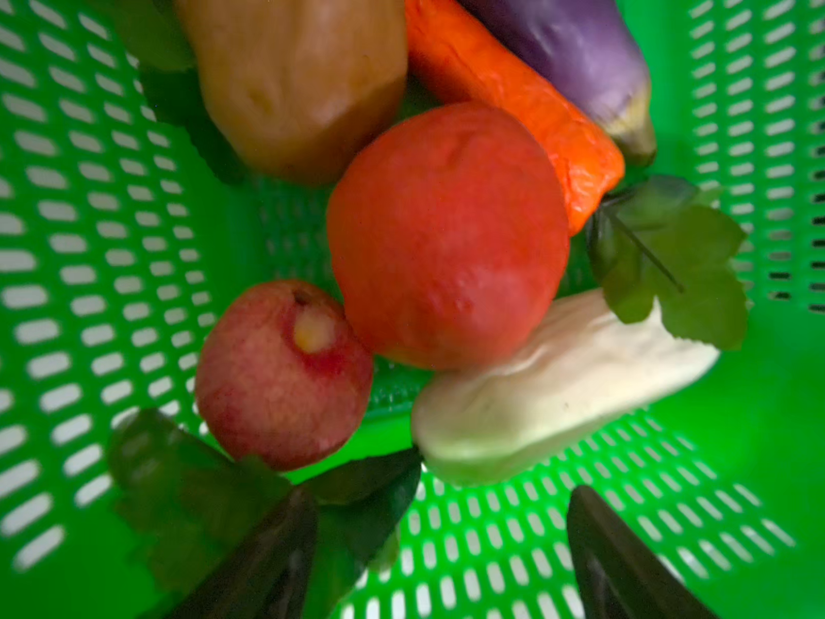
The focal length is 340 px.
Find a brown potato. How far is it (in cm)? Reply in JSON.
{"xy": [301, 65], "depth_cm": 8.6}
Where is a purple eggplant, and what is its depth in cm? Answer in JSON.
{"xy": [570, 37], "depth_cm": 11.4}
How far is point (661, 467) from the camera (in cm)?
14.6
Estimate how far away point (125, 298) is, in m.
0.12
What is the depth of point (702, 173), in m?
0.15
